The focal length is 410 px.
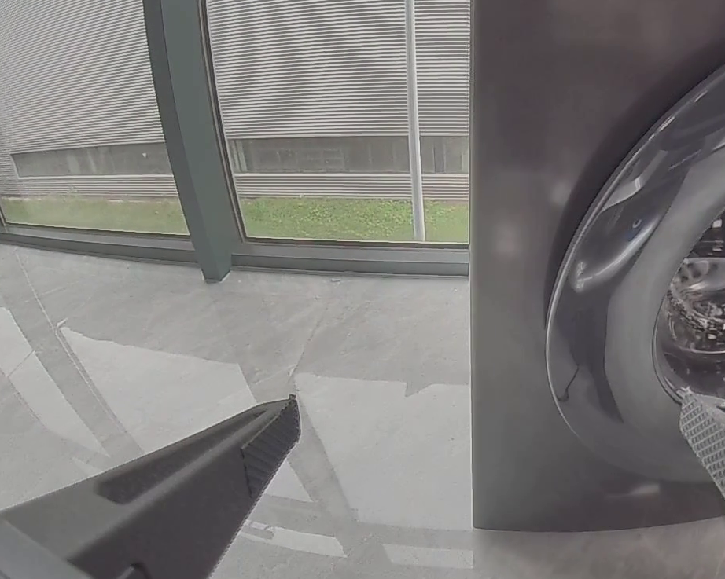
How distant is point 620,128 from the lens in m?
0.199

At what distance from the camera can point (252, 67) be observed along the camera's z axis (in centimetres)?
100.0

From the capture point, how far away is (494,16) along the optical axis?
18.7 cm

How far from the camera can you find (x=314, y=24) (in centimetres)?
88.7

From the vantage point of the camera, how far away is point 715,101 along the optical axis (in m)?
0.146

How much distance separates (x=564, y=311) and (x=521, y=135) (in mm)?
123

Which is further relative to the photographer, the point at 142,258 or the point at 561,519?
the point at 142,258

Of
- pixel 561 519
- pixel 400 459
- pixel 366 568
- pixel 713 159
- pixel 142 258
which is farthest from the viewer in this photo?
pixel 142 258

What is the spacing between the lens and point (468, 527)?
1.936ft

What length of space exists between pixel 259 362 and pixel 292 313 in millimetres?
175

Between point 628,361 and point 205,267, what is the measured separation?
1187 mm

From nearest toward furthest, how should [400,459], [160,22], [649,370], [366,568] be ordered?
[649,370] → [366,568] → [400,459] → [160,22]

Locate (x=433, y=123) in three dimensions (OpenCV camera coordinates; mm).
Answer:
(164, -407, 949)

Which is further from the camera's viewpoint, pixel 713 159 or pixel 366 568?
pixel 366 568

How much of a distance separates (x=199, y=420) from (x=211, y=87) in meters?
0.835

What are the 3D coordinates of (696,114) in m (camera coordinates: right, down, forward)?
(0.173, -0.088, 0.154)

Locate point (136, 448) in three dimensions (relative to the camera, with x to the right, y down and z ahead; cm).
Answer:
(-45.5, 32.2, 80.0)

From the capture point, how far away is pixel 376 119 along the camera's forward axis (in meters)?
0.986

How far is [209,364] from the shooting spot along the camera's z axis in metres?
0.973

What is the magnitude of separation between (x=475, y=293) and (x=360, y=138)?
82.8 centimetres

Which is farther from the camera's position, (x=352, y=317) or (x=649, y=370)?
(x=352, y=317)

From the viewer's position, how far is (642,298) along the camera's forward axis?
24.4 cm

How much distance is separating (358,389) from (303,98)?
0.721 metres
